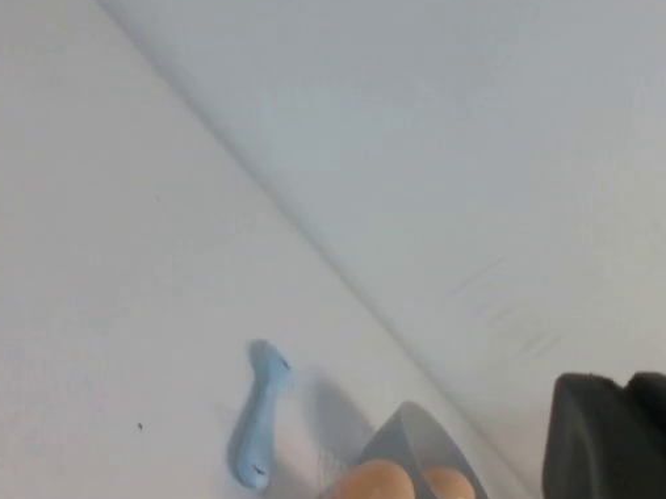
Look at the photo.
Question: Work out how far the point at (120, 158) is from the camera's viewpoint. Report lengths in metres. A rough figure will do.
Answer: 0.58 metres.

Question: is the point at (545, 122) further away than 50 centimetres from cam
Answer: Yes.

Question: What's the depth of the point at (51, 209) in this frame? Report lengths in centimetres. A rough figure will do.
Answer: 45 centimetres.

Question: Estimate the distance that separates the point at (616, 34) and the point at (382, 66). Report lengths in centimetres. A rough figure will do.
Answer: 22 centimetres.

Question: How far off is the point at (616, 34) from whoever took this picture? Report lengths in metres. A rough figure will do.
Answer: 0.77 metres.

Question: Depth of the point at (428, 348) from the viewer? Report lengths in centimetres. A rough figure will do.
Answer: 93 centimetres.

